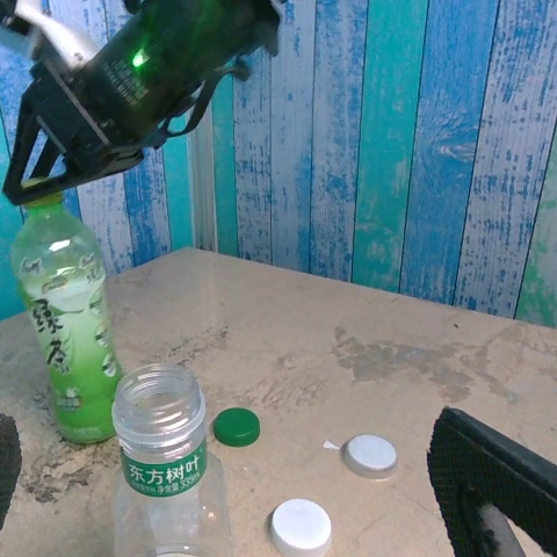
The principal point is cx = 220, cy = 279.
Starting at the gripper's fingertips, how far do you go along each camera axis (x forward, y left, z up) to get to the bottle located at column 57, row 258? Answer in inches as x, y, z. (9.2, 4.7, 1.9)
